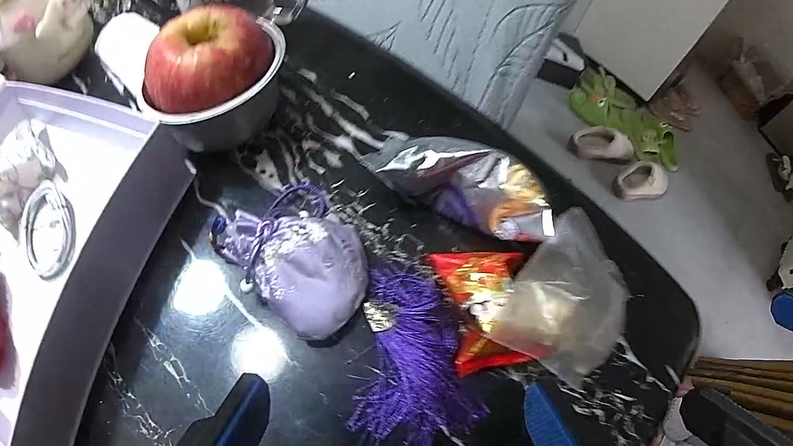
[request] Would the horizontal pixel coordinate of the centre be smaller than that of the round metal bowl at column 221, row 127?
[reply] No.
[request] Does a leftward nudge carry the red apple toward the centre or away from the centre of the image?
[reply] Away from the centre.
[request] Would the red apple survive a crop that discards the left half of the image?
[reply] No.
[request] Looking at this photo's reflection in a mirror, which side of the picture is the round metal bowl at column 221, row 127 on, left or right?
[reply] Right.
